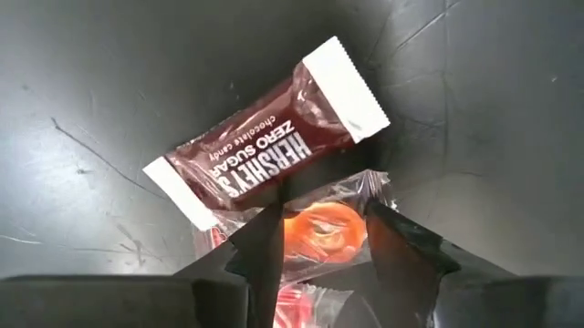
The z-distance from the camera to the orange-pink sweet @ [321, 227] is 10.7 cm.
To center on the brown mini bar @ [265, 164], the arm must translate left.
To line the gripper up with the brown mini bar @ [265, 164] in its own frame, it must move 2.1 cm up.
The gripper is lined up with the orange-pink sweet @ [321, 227] once it moves 0.1 cm to the left and 0.3 cm down.
